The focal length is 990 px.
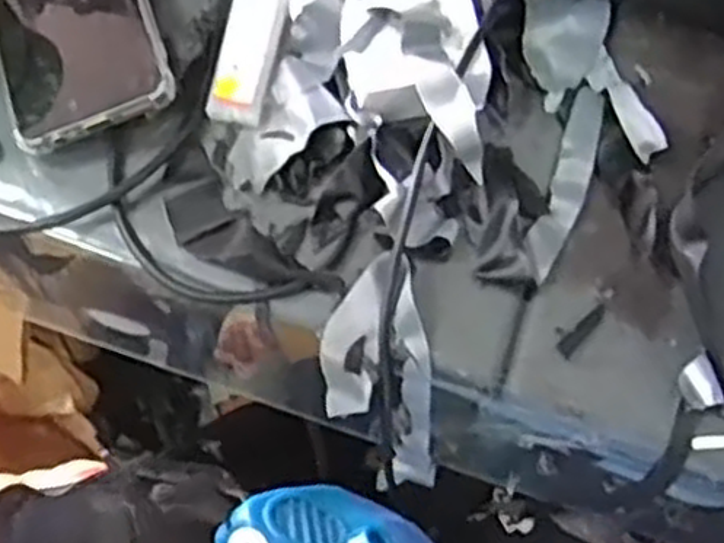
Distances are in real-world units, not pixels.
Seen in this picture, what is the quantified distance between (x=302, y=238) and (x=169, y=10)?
0.143 meters

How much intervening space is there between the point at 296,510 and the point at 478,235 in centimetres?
25.1

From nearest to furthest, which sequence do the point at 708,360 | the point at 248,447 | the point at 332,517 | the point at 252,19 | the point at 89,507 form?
the point at 89,507 → the point at 332,517 → the point at 708,360 → the point at 252,19 → the point at 248,447

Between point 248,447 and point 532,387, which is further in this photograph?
point 248,447

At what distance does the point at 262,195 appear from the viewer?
471mm

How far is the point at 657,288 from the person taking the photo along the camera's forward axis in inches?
18.15

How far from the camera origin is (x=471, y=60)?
46.2cm

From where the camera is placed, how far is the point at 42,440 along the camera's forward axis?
1.076 metres

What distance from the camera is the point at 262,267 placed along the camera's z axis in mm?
449

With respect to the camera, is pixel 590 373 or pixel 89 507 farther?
pixel 590 373

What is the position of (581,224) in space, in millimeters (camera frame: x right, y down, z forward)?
(106, -22, 471)

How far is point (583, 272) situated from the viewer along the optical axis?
1.518ft

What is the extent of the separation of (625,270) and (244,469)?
45.5 centimetres

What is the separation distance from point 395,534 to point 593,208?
0.275 meters

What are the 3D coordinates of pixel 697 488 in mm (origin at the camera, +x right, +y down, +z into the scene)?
(153, 99, 447)

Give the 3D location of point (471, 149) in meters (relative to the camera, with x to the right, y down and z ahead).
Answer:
(0.049, -0.055, 0.441)

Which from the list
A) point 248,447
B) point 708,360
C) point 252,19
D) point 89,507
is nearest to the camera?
point 89,507

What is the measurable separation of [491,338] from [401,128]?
0.109 m

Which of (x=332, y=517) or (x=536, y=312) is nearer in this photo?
(x=332, y=517)

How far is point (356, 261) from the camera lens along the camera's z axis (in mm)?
463

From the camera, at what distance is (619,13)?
20.09 inches

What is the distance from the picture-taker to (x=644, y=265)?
18.24 inches
